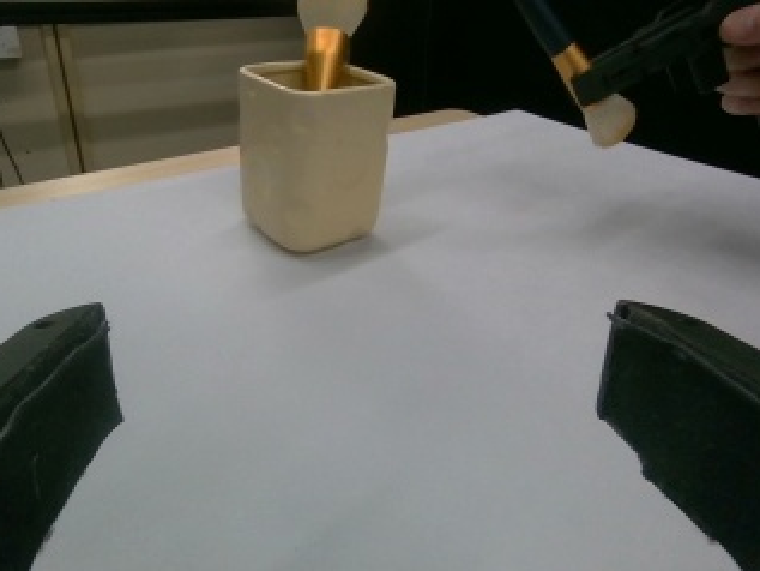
How far should the jaws open to grab the cup at (315, 152)? A rough figure will do. Tell me briefly. -> Somewhere near 4 in.
What depth would a depth sensor at the camera report for the cup at (315, 152)? A rough figure will do. Tell me briefly. -> About 12 in from the camera.
